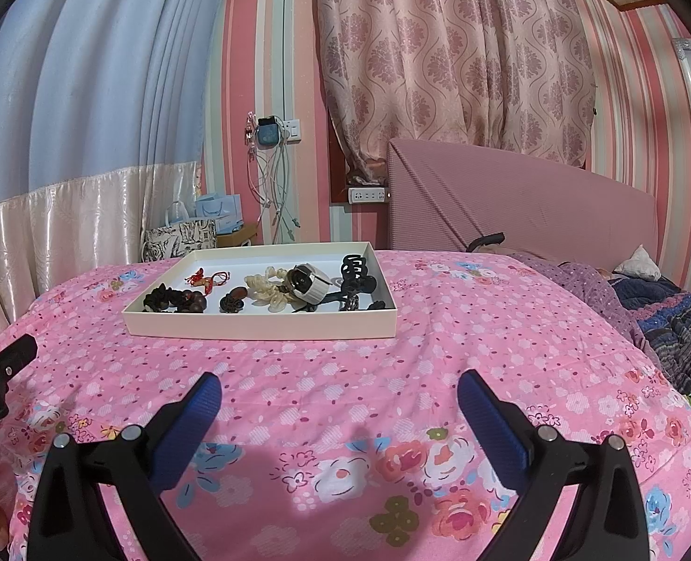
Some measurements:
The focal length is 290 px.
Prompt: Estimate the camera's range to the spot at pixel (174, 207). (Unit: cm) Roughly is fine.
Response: 93 cm

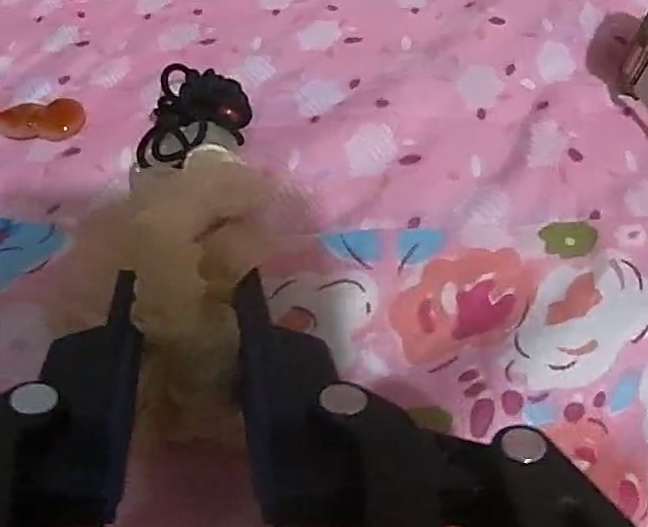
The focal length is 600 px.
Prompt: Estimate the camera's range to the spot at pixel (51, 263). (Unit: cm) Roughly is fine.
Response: 15 cm

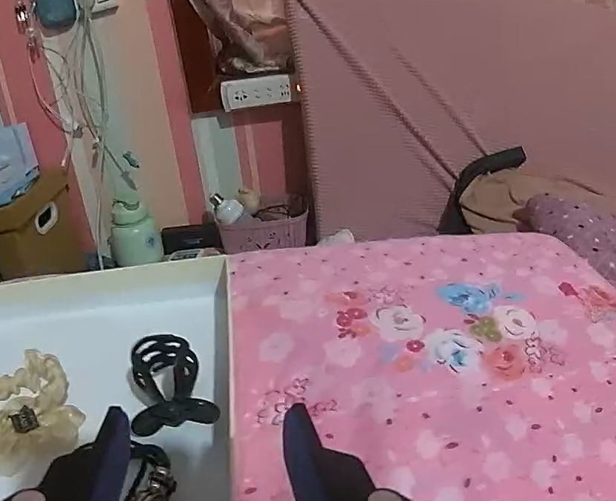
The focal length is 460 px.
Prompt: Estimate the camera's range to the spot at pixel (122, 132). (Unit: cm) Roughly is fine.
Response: 91 cm

